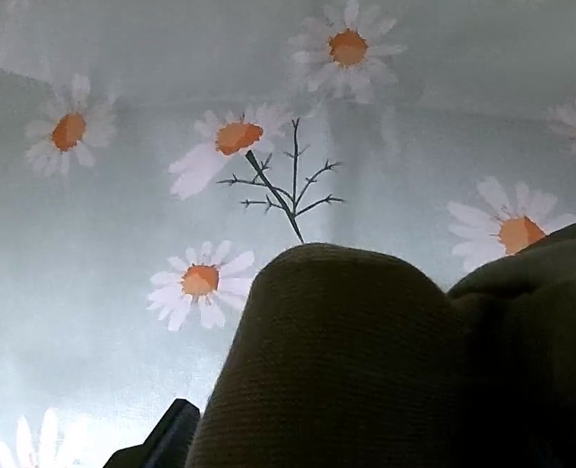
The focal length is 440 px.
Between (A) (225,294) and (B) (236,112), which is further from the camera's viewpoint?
(B) (236,112)

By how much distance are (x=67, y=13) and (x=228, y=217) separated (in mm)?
164

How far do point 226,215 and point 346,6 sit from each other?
0.379ft

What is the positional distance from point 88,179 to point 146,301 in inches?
2.96

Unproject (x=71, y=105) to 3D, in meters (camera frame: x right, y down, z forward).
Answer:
(-0.115, -0.070, 0.204)

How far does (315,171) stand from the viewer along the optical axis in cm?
17.2

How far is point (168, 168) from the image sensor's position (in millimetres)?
181

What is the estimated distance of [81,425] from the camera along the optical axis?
0.138 metres

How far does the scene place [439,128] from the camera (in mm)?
183

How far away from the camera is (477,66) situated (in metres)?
0.188

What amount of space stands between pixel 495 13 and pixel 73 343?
244mm

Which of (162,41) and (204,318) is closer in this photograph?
(204,318)

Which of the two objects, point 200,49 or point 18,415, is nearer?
point 18,415

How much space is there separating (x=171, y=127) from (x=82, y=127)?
5.2 cm

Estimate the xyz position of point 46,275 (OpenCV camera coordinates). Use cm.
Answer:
(-10.8, 1.5, 17.2)

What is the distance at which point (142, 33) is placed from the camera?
198mm

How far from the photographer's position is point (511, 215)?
15.6cm

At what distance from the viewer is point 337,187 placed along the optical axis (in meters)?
0.168

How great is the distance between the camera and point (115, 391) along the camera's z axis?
139 mm

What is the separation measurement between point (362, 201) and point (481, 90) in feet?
0.292

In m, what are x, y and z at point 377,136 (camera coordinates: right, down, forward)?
(0.037, -0.042, 0.181)
